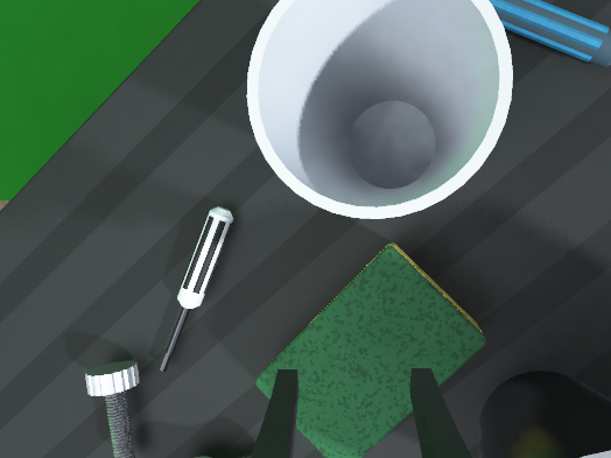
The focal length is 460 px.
The estimated depth of the cup at x=379, y=86 from the camera is 193 millimetres.
Along the camera's viewing axis, the bolt at x=114, y=388 is 228 millimetres out.
Checking the screwdriver at x=199, y=270 against the sponge at x=372, y=356, the farther from the camera turns out to be the screwdriver.
